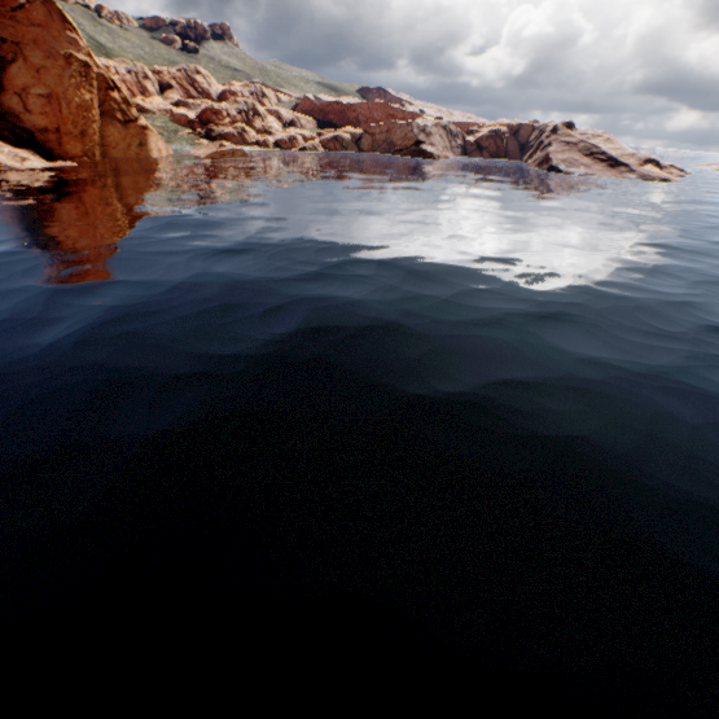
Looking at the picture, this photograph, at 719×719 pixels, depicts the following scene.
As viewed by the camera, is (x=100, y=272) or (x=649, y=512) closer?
(x=649, y=512)

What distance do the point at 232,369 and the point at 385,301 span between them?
9.75 m

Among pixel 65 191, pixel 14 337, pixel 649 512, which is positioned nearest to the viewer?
pixel 649 512

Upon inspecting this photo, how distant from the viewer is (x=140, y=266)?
2410cm

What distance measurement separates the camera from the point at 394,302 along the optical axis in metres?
22.1

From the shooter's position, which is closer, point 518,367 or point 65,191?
point 518,367

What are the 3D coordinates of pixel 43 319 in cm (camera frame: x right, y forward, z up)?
(-1364, 1777, 175)

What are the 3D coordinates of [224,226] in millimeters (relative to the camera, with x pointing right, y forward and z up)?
(-10888, 33154, 10803)

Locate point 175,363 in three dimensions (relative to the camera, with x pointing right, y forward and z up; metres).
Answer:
(-6.92, 15.55, -0.13)

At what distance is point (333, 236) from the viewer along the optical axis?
32.7 meters

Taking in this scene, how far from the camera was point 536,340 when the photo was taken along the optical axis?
64.1 ft

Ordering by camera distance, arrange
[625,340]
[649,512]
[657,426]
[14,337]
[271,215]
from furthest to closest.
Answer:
[271,215] > [625,340] > [14,337] > [657,426] > [649,512]

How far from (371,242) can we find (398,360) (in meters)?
17.4

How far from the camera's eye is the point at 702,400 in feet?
52.7

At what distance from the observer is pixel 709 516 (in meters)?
11.2

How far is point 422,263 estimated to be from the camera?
28294 mm

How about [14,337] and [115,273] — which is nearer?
[14,337]

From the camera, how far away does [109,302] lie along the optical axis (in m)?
19.6

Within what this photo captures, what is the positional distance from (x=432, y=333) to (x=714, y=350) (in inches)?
539

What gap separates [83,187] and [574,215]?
5399cm

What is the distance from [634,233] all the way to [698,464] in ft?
122

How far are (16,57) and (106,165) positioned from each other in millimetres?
15167

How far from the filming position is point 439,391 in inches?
601
